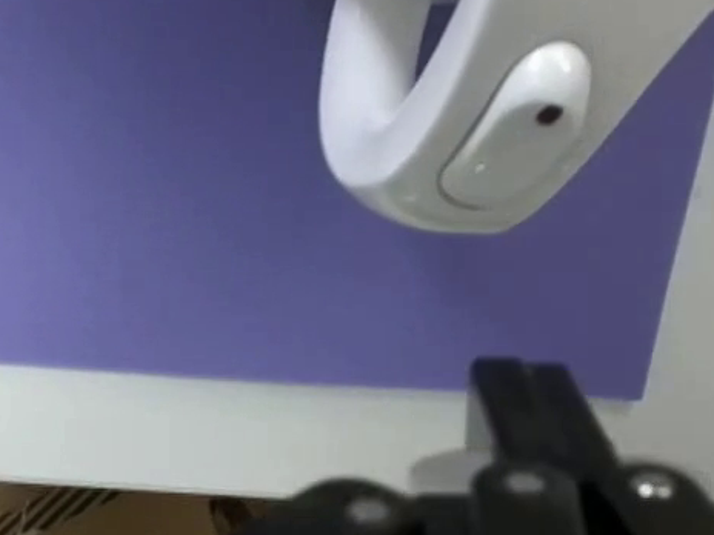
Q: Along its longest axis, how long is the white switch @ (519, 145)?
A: Best guess, 3.7 centimetres.
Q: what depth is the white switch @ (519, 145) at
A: 20.6 centimetres from the camera.
